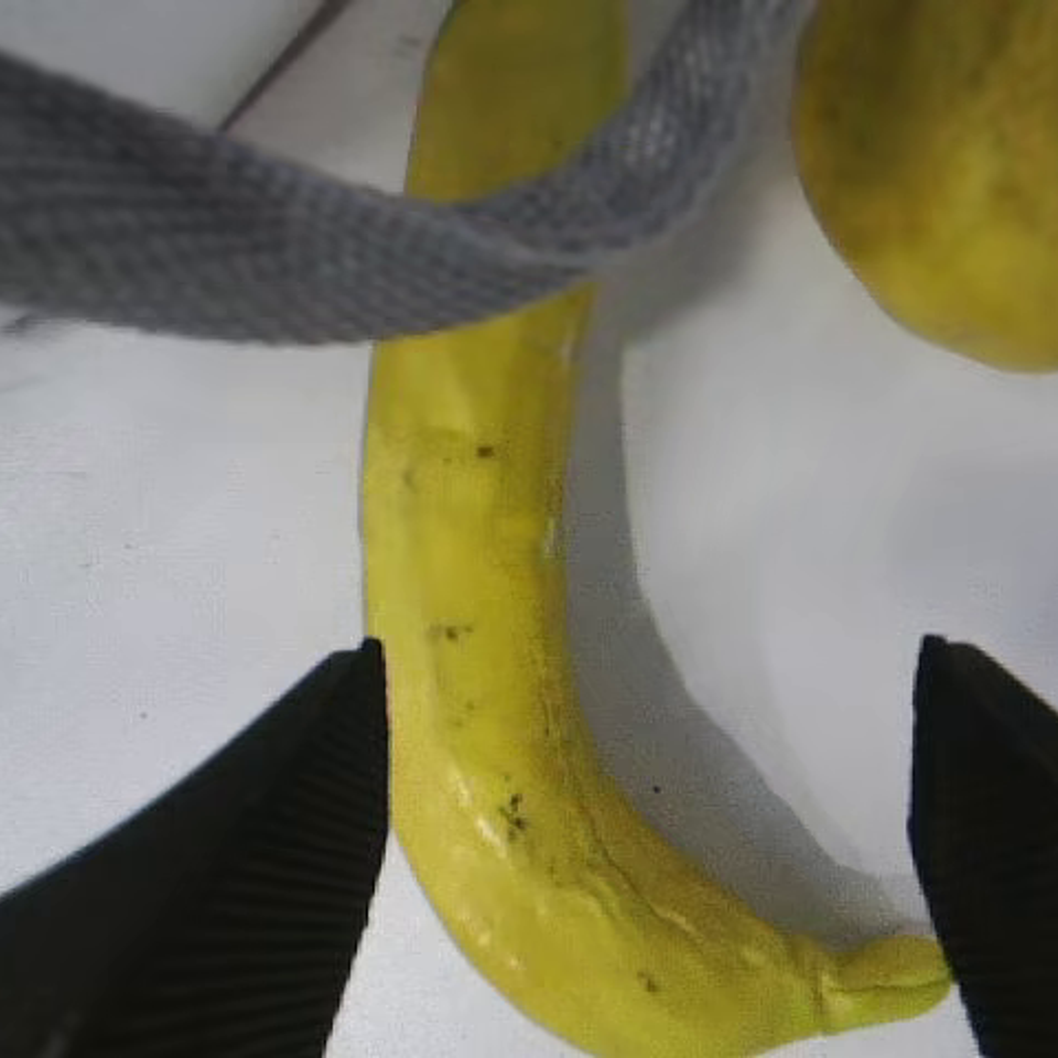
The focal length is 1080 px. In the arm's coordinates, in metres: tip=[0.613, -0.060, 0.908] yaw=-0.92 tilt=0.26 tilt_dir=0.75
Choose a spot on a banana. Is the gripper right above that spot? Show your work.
Banana: at (486, 640)
Going straight down, the gripper lands at: (648, 536)
Error right in the picture ≈ -0.027 m
Error up in the picture ≈ -0.009 m
Picture right, in the arm's axes = (cos(yaw), sin(yaw)) = (cos(-0.92), sin(-0.92)) = (0.606, -0.796)
Picture up, in the arm's axes = (-sin(yaw), cos(yaw)) = (0.796, 0.606)
Move = error right · picture right + error up · picture up = -0.027 · (0.606, -0.796) + (-0.009) · (0.796, 0.606) = (-0.024, 0.016) m
Goal = tip + move = (0.613, -0.060) + (-0.024, 0.016) = (0.589, -0.044) m
Length of the move = √((-0.024)² + 0.016²) = 0.029 m
Lined up (within 0.02 m)? 0.029 ≥ 0.02, so no
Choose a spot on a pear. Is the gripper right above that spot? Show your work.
Pear: at (1048, 179)
Going straight down, the gripper lands at: (648, 536)
Error right in the picture ≈ 0.054 m
Error up in the picture ≈ 0.062 m
Picture right, in the arm's axes = (cos(yaw), sin(yaw)) = (cos(-0.92), sin(-0.92)) = (0.606, -0.796)
Picture up, in the arm's axes = (-sin(yaw), cos(yaw)) = (0.796, 0.606)
Move = error right · picture right + error up · picture up = 0.054 · (0.606, -0.796) + 0.062 · (0.796, 0.606) = (0.082, -0.005) m
Goal = tip + move = (0.613, -0.060) + (0.082, -0.005) = (0.695, -0.065) m
Length of the move = √(0.082² + (-0.005)²) = 0.082 m
Lined up (within 0.02 m)? 0.082 ≥ 0.02, so no
